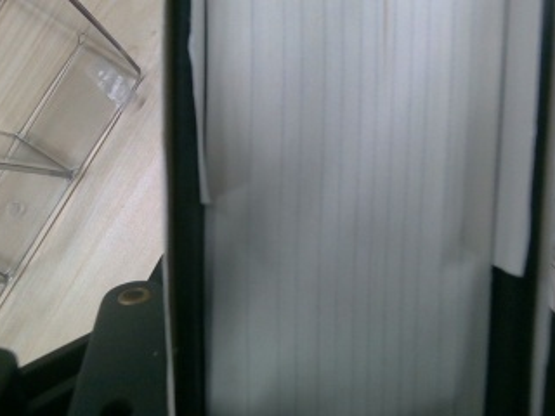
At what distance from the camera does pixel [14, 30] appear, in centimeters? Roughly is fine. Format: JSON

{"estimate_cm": 23}

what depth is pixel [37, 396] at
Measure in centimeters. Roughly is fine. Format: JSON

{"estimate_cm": 7}

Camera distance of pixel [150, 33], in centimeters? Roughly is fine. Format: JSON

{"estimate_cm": 24}

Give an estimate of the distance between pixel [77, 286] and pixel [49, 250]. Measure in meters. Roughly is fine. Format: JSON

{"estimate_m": 0.03}

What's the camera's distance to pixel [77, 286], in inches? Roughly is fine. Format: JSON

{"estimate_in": 10}

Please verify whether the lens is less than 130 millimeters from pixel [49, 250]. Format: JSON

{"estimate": false}

